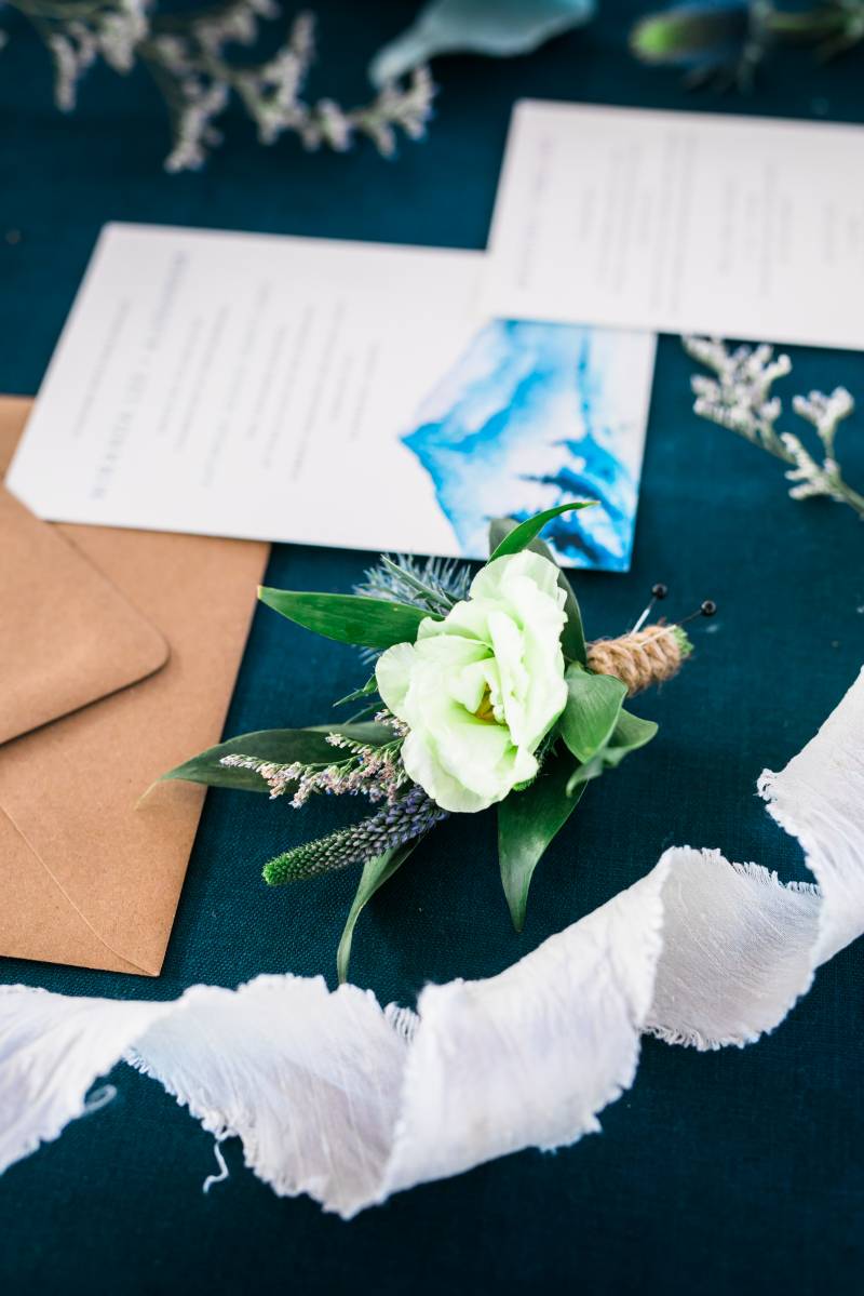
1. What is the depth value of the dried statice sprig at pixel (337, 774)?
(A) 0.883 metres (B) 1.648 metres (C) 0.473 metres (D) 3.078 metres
C
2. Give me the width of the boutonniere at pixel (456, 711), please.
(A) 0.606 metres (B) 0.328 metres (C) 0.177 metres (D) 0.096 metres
D
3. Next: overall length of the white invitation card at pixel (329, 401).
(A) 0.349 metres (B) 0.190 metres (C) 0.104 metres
B
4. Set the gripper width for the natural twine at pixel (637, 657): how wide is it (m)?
0.015 metres
